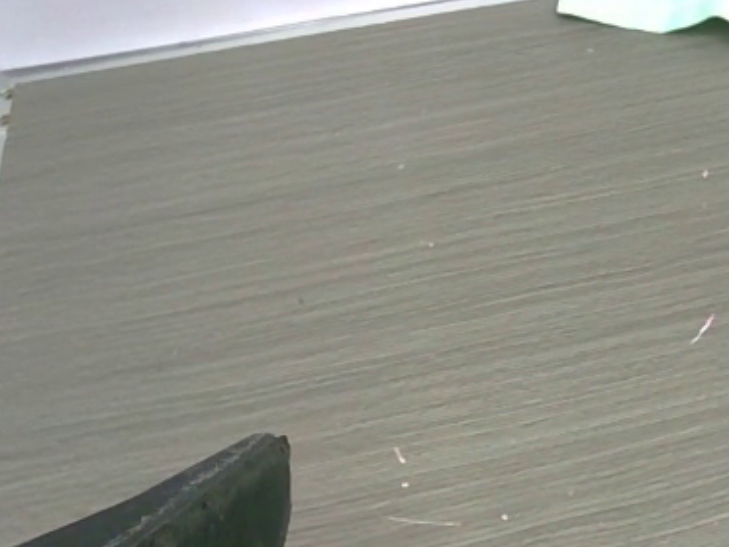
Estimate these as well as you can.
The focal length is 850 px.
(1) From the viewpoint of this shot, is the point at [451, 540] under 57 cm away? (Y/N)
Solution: Y
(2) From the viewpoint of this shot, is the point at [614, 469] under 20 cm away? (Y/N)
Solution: N
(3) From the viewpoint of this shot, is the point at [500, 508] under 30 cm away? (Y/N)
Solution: N
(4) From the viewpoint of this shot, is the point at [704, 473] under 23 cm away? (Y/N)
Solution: N
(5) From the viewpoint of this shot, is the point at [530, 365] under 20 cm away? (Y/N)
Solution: N
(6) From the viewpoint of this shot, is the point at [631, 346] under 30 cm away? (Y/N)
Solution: N
